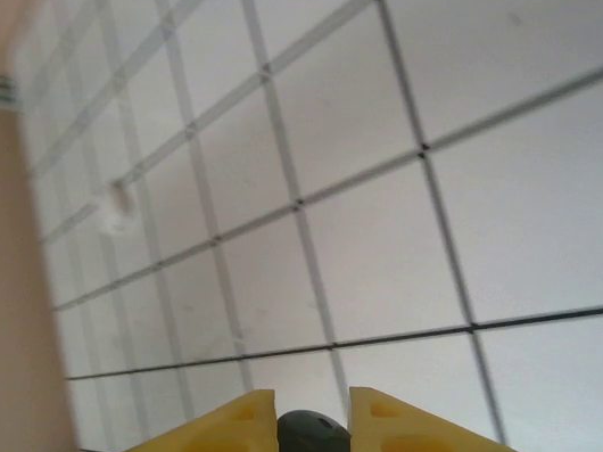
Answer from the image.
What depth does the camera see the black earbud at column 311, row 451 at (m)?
Somewhere near 0.088 meters.
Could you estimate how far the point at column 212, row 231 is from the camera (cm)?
The point at column 212, row 231 sits about 38.5 centimeters away.
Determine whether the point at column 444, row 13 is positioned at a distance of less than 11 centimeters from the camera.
no
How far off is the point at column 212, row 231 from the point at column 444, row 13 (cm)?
About 24.0 centimeters.
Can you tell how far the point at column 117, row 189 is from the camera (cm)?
48.3 centimeters or so.
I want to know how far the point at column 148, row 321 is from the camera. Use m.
Approximately 0.467 meters.
